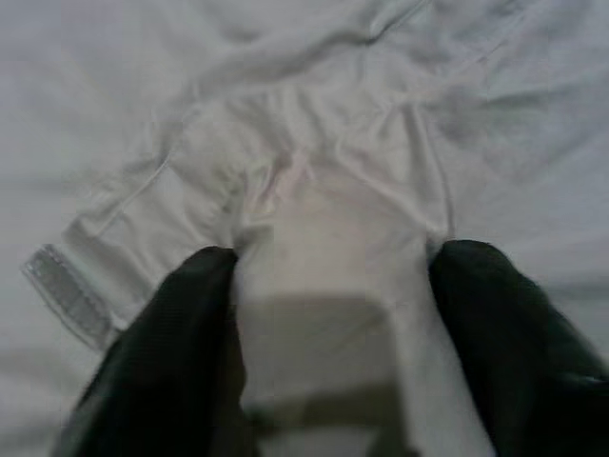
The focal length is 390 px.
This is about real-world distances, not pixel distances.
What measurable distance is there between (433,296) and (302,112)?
64mm

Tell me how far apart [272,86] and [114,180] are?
2.13 inches

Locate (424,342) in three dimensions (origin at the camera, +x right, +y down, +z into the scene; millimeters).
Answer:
(22, 21, 71)

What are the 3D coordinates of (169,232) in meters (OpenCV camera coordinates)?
(-0.037, 0.001, 0.103)

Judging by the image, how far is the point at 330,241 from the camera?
0.083m

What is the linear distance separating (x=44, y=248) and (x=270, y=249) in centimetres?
6.5

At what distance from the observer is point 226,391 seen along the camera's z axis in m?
0.072

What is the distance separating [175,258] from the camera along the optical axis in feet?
0.327

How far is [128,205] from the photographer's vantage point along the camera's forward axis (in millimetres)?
106

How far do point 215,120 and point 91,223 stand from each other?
45 mm

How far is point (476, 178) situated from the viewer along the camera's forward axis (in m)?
0.103

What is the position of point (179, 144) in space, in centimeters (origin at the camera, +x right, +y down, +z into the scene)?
(-3.8, -2.5, 11.3)

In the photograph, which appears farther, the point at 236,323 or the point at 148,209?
the point at 148,209

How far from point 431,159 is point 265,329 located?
62mm

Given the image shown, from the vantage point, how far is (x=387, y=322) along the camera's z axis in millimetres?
72

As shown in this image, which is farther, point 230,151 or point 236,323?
point 230,151

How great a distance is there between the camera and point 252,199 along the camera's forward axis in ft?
0.313

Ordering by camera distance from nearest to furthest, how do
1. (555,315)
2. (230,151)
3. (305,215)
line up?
(555,315) < (305,215) < (230,151)

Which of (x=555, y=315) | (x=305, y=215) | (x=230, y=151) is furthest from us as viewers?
(x=230, y=151)

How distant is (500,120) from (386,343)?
2.87 inches

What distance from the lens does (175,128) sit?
11.6cm

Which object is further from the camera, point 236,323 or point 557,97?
point 557,97

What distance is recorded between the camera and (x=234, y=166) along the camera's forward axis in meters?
0.107
